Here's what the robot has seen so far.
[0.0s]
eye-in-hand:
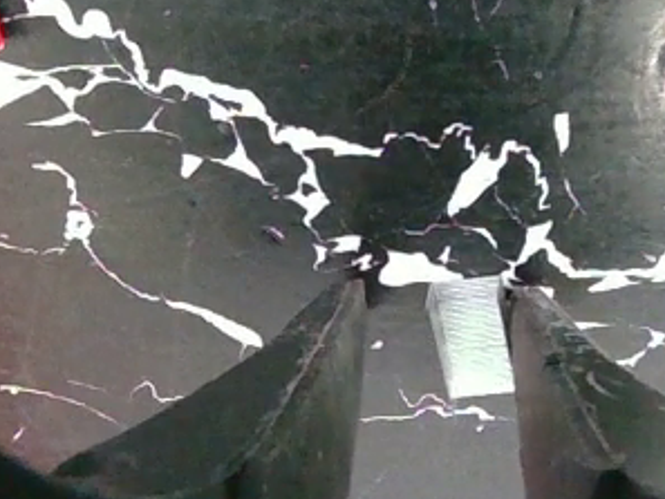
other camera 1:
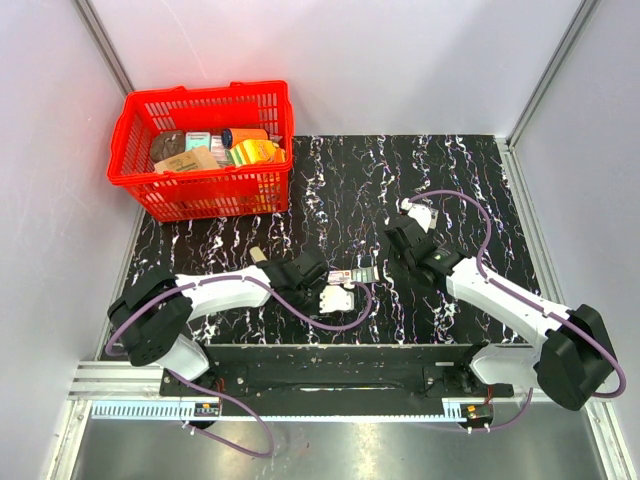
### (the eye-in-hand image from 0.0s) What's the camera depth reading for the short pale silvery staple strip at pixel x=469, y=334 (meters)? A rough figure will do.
About 0.15 m from the camera.

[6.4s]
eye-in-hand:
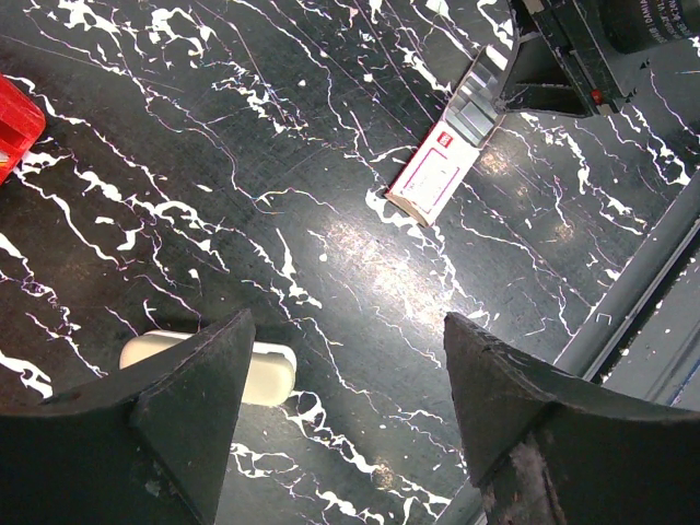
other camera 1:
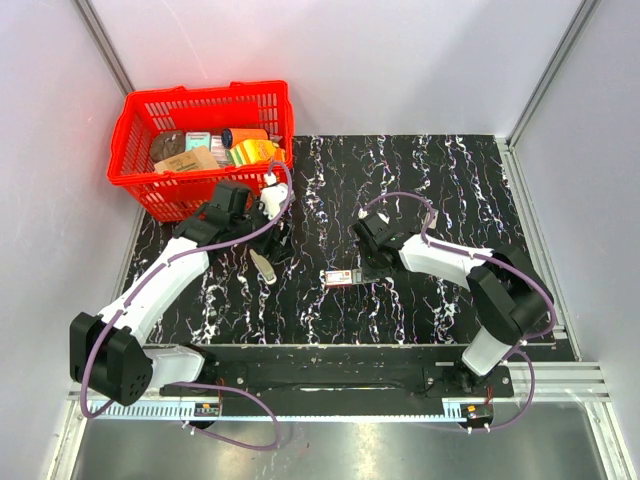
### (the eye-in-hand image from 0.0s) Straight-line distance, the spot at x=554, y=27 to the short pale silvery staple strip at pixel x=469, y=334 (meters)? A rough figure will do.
I'd say 0.06 m.

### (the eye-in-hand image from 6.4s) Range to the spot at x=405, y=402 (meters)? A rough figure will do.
I'd say 0.32 m.

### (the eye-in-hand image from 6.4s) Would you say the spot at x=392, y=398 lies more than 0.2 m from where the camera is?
Yes.

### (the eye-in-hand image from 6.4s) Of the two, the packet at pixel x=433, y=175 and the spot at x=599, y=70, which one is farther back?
The packet at pixel x=433, y=175.

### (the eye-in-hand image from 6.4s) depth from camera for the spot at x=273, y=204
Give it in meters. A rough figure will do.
About 0.30 m.

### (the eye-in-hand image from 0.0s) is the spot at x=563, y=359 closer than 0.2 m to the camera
Yes.

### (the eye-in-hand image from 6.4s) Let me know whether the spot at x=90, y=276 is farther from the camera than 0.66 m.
No.

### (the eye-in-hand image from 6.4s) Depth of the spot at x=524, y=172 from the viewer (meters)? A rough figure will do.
The camera is 0.33 m from the spot at x=524, y=172.

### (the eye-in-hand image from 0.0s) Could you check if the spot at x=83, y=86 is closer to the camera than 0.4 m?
Yes.

